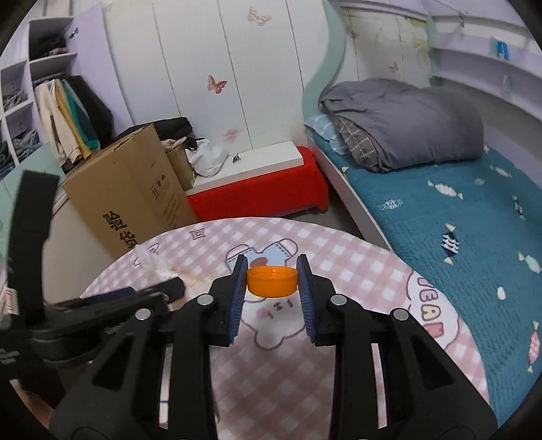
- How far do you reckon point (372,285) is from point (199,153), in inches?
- 43.9 in
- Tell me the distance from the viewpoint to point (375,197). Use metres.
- 0.671 m
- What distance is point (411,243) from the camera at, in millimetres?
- 495 mm
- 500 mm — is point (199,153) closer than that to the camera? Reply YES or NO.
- NO
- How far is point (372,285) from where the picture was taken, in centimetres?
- 17.3 cm
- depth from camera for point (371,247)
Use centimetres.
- 20.7 cm
